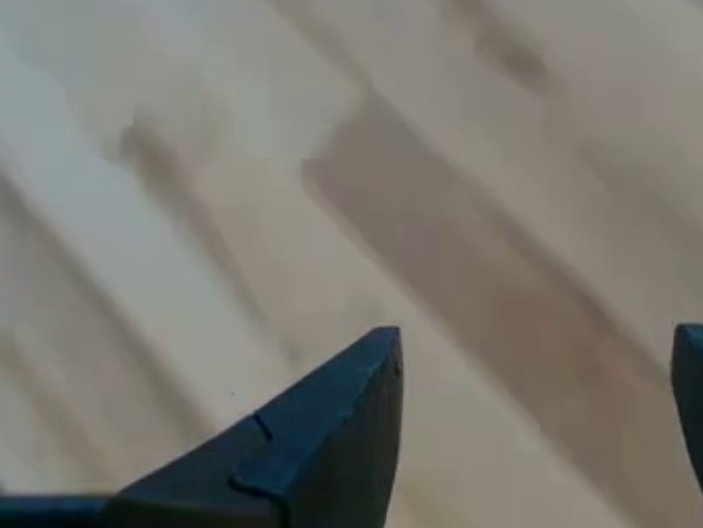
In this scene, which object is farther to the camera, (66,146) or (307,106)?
(66,146)

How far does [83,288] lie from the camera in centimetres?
28.9

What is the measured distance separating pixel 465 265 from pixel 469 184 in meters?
0.027

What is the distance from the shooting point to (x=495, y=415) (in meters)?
0.224

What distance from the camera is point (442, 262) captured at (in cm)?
22.9

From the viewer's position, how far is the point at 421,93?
9.00 inches

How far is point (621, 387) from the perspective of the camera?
0.678 ft

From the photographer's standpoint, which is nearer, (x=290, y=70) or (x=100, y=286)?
(x=290, y=70)

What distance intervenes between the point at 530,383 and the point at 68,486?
0.190m

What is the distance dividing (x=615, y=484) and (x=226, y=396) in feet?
0.463

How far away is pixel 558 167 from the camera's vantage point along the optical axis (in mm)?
211

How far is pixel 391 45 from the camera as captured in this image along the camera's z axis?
0.232 metres

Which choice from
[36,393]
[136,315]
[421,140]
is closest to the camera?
[421,140]

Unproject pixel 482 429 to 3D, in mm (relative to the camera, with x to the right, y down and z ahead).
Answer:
(44, 55, 226)

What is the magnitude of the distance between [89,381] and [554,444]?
0.591 ft

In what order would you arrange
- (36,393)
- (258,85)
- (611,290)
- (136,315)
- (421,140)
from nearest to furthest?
(611,290), (421,140), (258,85), (136,315), (36,393)

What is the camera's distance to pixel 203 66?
0.860ft

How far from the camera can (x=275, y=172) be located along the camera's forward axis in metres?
0.252

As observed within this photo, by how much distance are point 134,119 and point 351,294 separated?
10.9 centimetres

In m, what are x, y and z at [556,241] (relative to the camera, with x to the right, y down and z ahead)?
(0.066, -0.007, 0.213)

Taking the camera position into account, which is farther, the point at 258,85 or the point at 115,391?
the point at 115,391

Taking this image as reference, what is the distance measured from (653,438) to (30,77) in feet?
0.884

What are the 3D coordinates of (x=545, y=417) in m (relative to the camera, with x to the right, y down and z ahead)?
(0.063, 0.050, 0.217)
